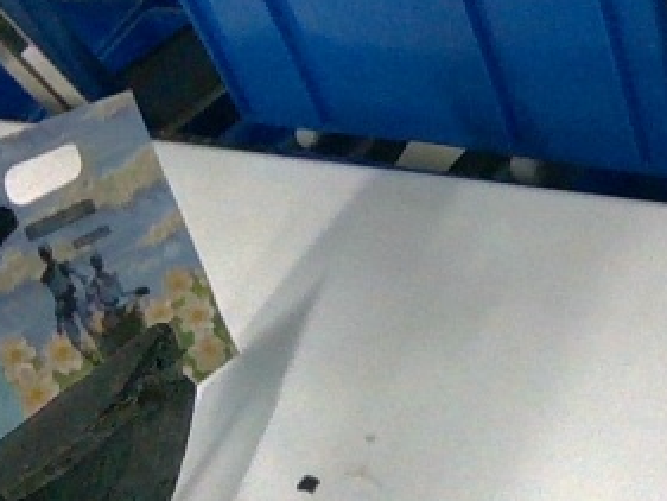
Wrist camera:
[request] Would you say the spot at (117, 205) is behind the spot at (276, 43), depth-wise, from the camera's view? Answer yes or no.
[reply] no
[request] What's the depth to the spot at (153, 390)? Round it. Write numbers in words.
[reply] ten centimetres
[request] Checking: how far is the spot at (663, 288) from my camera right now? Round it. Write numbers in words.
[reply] forty-eight centimetres
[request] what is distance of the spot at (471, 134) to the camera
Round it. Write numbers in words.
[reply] sixty-eight centimetres
